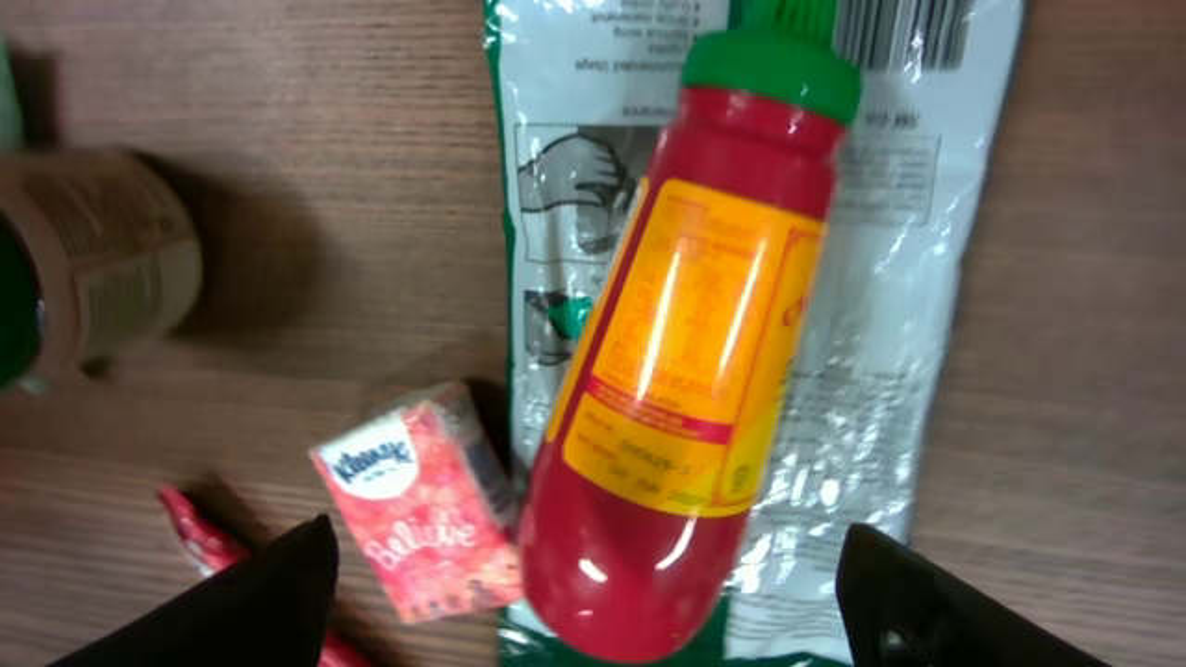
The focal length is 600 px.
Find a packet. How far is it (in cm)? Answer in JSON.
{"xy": [410, 471], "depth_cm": 18.6}
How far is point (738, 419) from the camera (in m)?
0.12
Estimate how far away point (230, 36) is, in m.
0.19
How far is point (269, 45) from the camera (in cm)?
18.5
